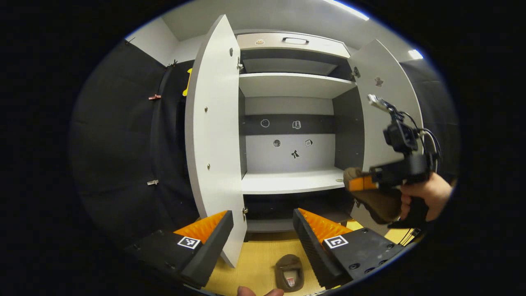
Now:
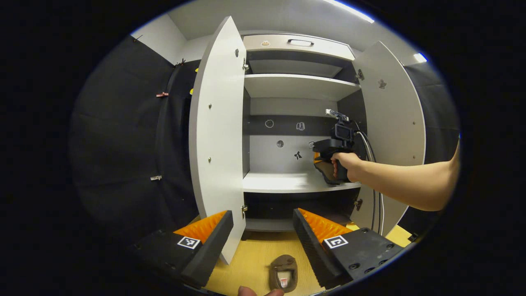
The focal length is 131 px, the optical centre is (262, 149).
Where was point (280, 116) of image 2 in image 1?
[275, 115]
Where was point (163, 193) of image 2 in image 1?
[161, 197]
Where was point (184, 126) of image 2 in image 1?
[179, 128]
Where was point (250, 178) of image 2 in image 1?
[248, 179]
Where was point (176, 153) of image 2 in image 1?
[172, 156]
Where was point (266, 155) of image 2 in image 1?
[263, 155]
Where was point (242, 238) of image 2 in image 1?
[245, 240]
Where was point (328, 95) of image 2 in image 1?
[323, 93]
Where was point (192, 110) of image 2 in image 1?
[187, 113]
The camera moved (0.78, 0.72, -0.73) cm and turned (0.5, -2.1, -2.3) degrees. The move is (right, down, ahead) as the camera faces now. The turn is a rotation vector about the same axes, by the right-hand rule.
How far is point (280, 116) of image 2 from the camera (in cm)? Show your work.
Match in image 1: (275, 115)
Lens distortion: too large to triangulate
Depth: about 68.9 cm
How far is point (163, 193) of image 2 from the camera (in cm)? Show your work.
Match in image 1: (161, 197)
Lens distortion: too large to triangulate
Depth: about 75.9 cm
